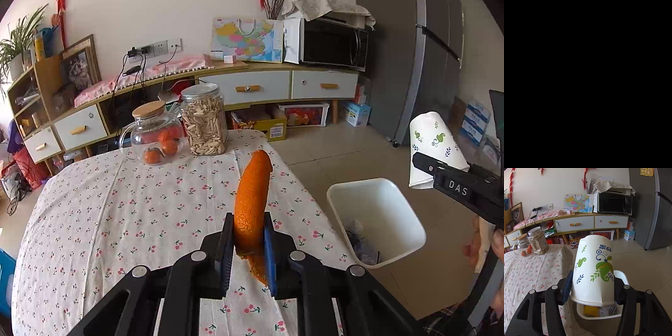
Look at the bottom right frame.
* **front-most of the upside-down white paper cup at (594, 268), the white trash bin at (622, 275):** upside-down white paper cup
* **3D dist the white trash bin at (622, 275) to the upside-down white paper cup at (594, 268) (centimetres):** 32.8
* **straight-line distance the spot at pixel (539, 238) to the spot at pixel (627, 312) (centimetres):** 46.3
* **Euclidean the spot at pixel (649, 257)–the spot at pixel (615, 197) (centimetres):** 83.8
